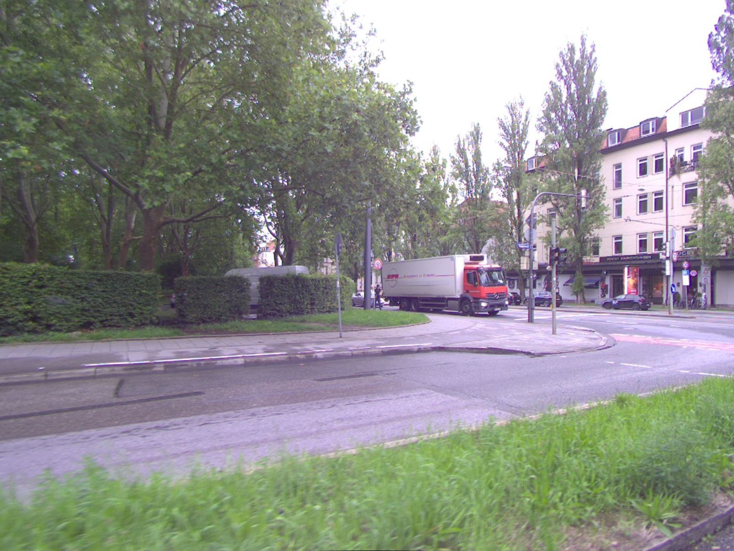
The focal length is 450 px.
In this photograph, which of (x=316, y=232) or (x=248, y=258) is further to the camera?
(x=248, y=258)

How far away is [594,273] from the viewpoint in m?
54.6

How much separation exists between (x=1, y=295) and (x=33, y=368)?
4202 mm

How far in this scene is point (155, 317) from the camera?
52.2ft

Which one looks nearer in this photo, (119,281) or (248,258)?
(119,281)

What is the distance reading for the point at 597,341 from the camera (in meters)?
12.9

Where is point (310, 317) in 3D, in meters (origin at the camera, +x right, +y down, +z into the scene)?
(-2.11, 1.52, 17.08)

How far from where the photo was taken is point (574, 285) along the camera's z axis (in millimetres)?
50706

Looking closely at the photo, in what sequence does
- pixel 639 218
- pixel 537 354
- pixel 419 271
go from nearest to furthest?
pixel 537 354 < pixel 419 271 < pixel 639 218

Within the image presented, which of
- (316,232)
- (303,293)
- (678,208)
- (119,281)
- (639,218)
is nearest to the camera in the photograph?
(119,281)

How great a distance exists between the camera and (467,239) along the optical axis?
66642mm

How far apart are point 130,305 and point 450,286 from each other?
19.6 m

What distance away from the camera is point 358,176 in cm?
1143

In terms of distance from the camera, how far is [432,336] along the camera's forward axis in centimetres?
1276

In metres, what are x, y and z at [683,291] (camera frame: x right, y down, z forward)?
(33.42, 1.63, 46.90)

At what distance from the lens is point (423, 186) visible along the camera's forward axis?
1350cm

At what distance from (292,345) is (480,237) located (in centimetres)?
5618

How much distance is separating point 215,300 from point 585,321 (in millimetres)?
15593

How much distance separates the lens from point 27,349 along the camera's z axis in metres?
9.61

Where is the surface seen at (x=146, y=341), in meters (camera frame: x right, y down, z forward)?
(-5.32, 1.53, 11.01)

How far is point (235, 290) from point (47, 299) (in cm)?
632

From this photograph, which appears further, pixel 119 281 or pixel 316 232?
pixel 316 232

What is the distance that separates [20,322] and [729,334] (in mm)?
20909
